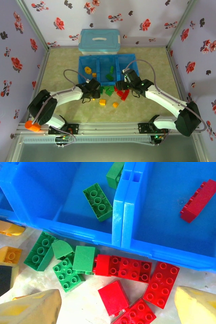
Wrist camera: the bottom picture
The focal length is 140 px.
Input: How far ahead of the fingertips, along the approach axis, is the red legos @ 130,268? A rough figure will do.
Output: 11 cm
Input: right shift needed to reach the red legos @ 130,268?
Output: Yes
